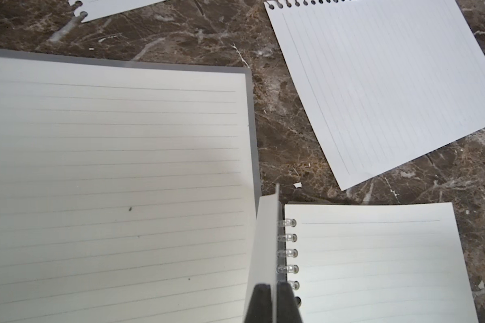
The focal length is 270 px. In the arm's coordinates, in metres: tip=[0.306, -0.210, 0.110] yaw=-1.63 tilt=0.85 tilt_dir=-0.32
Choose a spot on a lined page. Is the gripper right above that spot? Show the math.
Lined page: at (387, 311)
Spot straight below the gripper: (230, 274)
Offset right in the image ≈ 0.119 m
Offset up in the image ≈ -0.026 m
Image right, in the arm's axes = (cos(yaw), sin(yaw)) = (cos(-1.63), sin(-1.63)) = (-0.059, -0.998)
Image up, in the arm's axes = (-sin(yaw), cos(yaw)) = (0.998, -0.059)
Move = offset right × image right + offset up × image up = 0.119 × (-0.059, -0.998) + (-0.026) × (0.998, -0.059) = (-0.033, -0.117) m
Goal = tip + move = (0.306, -0.210) + (-0.033, -0.117) = (0.273, -0.327) m
Length of the move = √((-0.033)² + (-0.117)²) = 0.122 m
Lined up (within 0.02 m)? 0.122 ≥ 0.02, so no
